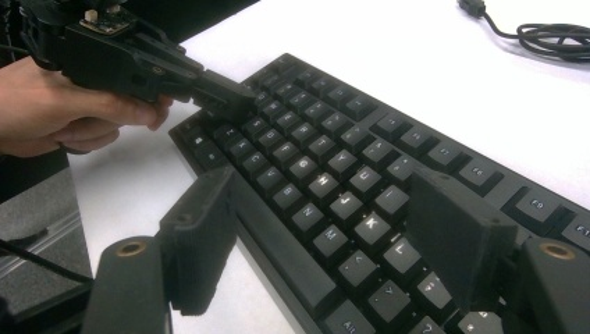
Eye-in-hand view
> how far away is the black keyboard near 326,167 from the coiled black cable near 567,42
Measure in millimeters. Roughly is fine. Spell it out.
Two hundred twelve millimetres.
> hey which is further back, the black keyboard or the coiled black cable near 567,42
The coiled black cable.
